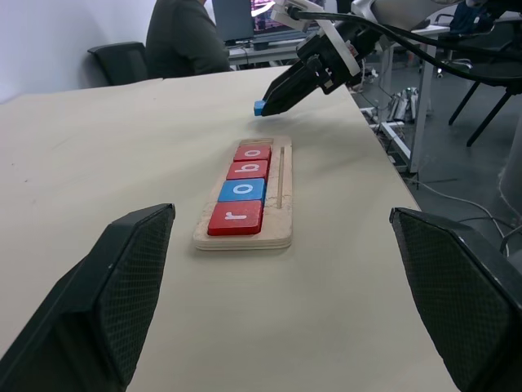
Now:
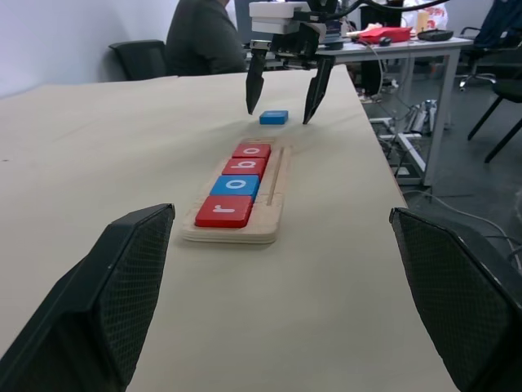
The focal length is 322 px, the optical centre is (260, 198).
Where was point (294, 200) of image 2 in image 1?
[300, 201]
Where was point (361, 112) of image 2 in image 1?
[353, 107]
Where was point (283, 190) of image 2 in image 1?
[290, 192]
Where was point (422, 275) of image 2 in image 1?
on the gripper
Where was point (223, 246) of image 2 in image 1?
[238, 253]
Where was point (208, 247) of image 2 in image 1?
[223, 255]
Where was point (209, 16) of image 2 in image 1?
[188, 16]
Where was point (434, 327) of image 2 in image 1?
on the gripper
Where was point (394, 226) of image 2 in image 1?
on the gripper
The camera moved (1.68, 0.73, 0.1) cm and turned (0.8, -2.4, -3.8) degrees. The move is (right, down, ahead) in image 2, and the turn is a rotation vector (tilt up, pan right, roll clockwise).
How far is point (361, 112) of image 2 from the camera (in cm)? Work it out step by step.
In image 1: (353, 107)
Lens distortion: small
With the camera's turn undone = (353, 107) rotated by (-0.8, 2.4, 3.8) degrees = (373, 118)
Disparity in x = 373 - 361 = 12 px
Pixels from centre = 373 - 260 = 113 px
Depth = (focal length * move right - pixels from centre * move ahead) / disparity = (322 * 1.68 - 113 * 0.1) / 12 = (540.96 - 11.3) / 12 = 529.66 / 12 = 44.1 cm
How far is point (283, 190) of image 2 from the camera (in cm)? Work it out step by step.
In image 1: (290, 192)
Lens distortion: small
With the camera's turn undone = (290, 192) rotated by (-0.8, 2.4, 3.8) degrees = (304, 199)
Disparity in x = 304 - 283 = 21 px
Pixels from centre = 304 - 260 = 44 px
Depth = (focal length * move right - pixels from centre * move ahead) / disparity = (322 * 1.68 - 44 * 0.1) / 21 = (540.96 - 4.4) / 21 = 536.56 / 21 = 25.6 cm
